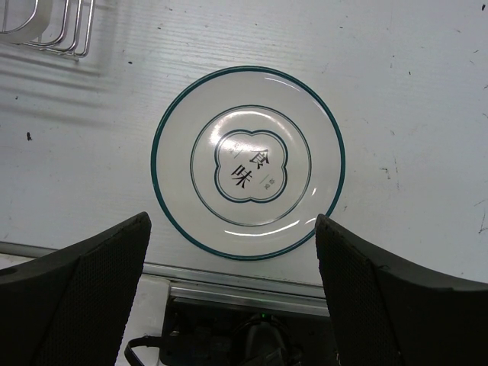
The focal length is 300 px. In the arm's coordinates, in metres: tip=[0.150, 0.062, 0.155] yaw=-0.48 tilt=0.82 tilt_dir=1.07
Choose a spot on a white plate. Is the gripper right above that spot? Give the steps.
White plate: pixel (248, 156)
Spot straight below the gripper: (233, 194)
Error right in the picture ≈ 0.014 m
Error up in the picture ≈ 0.036 m
Picture right, in the arm's axes = (cos(yaw), sin(yaw)) = (cos(-0.48), sin(-0.48)) = (0.887, -0.462)
Picture up, in the arm's axes = (-sin(yaw), cos(yaw)) = (0.462, 0.887)
Move = error right × picture right + error up × picture up = 0.014 × (0.887, -0.462) + 0.036 × (0.462, 0.887) = (0.029, 0.025) m
Target = tip + move = (0.150, 0.062) + (0.029, 0.025) = (0.179, 0.087) m
Length of the move = √(0.029² + 0.025²) = 0.038 m
Lined up (within 0.02 m)? 0.038 ≥ 0.02, so no
